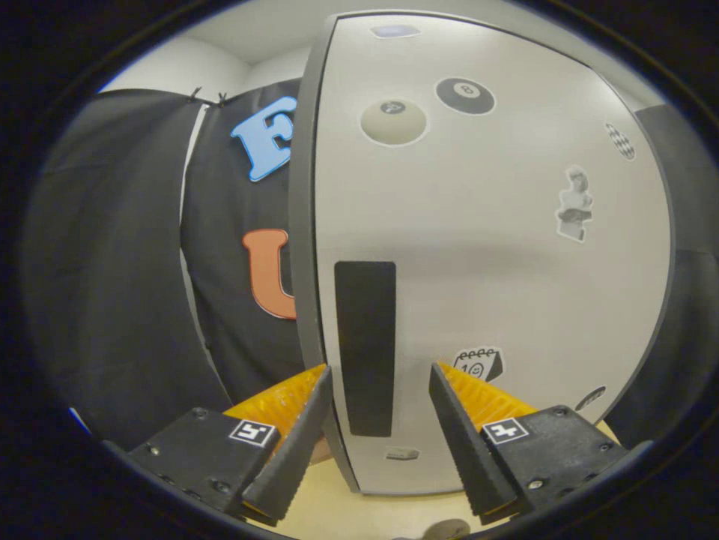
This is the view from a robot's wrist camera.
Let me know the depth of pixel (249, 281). 0.679 m
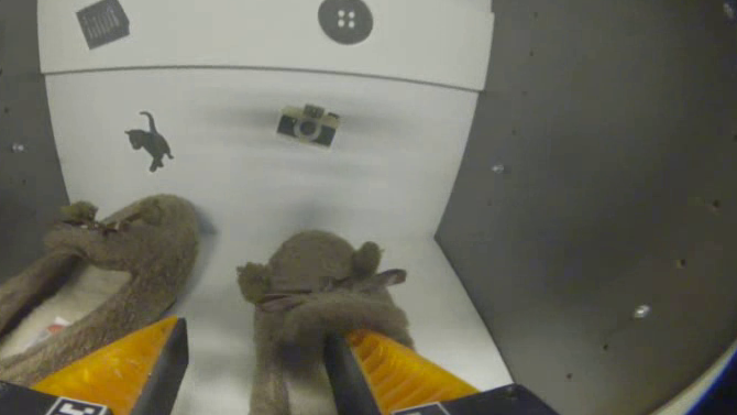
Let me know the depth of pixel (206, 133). 0.225 m
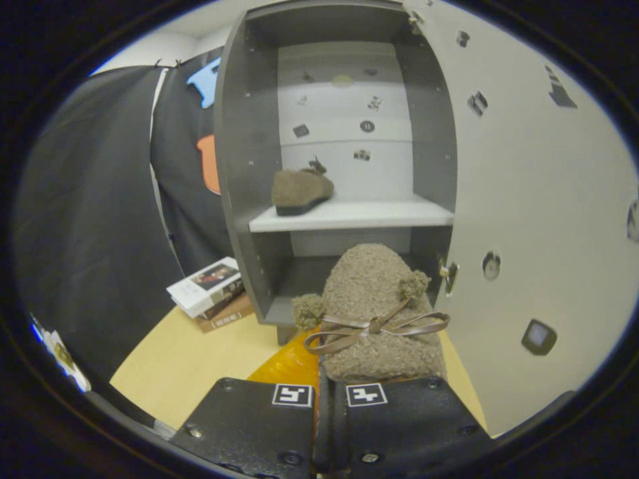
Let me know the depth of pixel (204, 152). 0.705 m
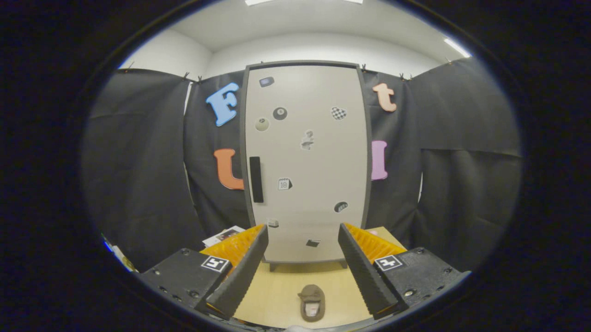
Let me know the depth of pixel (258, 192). 0.435 m
